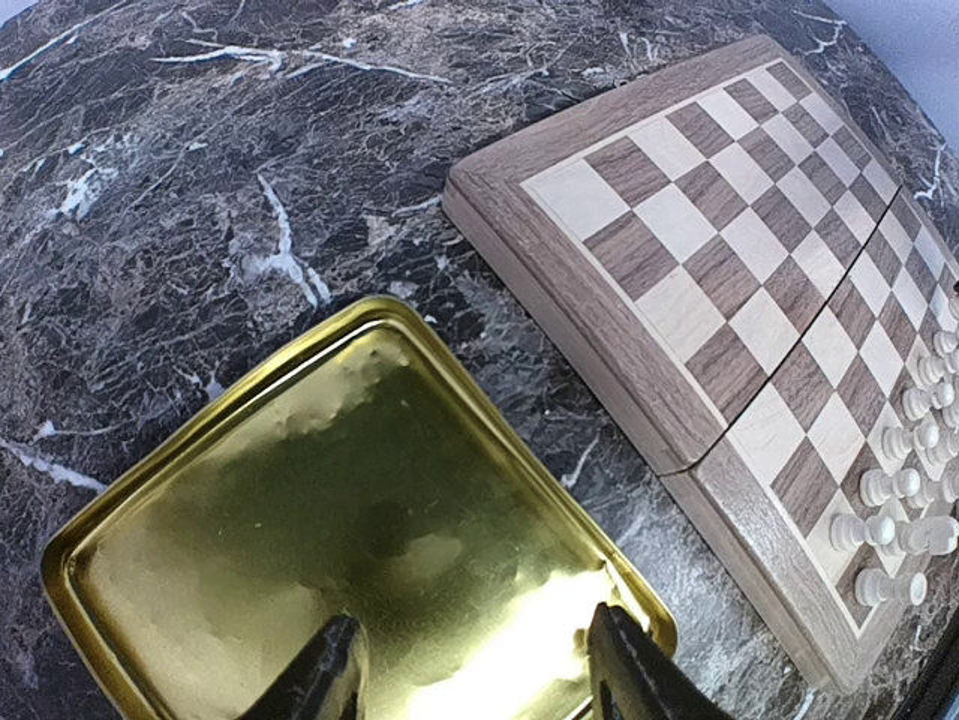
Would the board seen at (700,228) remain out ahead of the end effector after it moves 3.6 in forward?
yes

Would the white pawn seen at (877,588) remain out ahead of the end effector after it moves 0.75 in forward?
yes

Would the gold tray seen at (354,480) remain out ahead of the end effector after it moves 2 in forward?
yes

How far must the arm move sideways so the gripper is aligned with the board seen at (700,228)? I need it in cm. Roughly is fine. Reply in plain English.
In the left-right direction, the board seen at (700,228) is displaced from the claw by 10 cm to the right.

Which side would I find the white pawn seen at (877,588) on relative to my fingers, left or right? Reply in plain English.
For alignment with the white pawn seen at (877,588), the direction of travel is right.

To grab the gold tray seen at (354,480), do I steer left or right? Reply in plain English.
In this image, the gold tray seen at (354,480) sits on the gripper's left.

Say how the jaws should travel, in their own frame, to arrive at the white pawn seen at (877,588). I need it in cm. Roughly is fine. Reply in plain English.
The TCP reaches the white pawn seen at (877,588) after a tool-frame translation of 17 cm to the right, 6 cm down and 4 cm forward.

